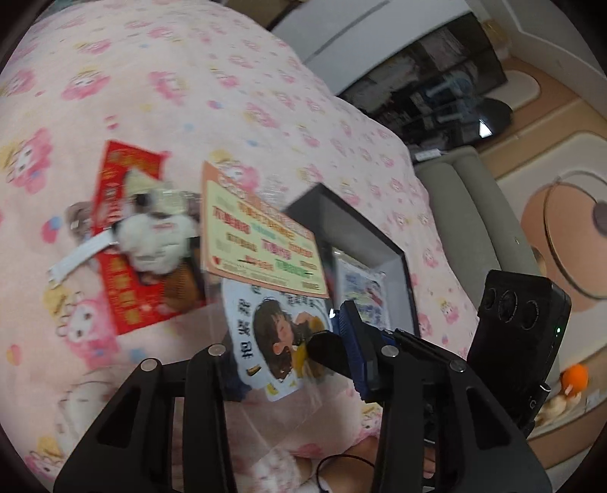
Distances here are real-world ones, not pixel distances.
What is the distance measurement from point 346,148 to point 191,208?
666 mm

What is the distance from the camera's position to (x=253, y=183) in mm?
384

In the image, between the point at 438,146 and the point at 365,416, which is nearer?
the point at 365,416

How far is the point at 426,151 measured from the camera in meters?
1.321

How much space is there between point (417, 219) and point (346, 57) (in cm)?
141.6

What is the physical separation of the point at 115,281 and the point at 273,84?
681 millimetres

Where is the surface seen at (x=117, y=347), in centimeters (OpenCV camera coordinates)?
(-17.3, 9.4, 15.3)

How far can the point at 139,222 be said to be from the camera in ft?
0.600

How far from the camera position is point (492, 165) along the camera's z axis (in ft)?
3.662

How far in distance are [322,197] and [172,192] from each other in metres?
0.233

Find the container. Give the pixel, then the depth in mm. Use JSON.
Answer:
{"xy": [379, 243], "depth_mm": 481}

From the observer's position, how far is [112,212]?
18.5cm

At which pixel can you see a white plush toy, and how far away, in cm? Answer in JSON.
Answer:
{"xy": [159, 239], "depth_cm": 20.0}

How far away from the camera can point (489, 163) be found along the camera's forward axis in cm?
114.0

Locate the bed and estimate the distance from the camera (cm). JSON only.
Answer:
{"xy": [213, 83], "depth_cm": 39.4}

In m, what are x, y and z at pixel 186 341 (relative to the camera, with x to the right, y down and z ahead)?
(-0.123, 0.100, 0.213)

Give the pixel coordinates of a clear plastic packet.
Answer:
[266,235]

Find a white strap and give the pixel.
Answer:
(76,262)

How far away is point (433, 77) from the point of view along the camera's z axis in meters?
1.325

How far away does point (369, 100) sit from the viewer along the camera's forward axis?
163.6cm

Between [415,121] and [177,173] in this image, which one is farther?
[415,121]

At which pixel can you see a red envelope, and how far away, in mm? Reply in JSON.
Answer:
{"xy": [125, 303], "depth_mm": 176}

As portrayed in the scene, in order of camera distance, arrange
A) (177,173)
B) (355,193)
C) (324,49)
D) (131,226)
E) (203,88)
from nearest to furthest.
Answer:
(131,226) → (177,173) → (203,88) → (355,193) → (324,49)
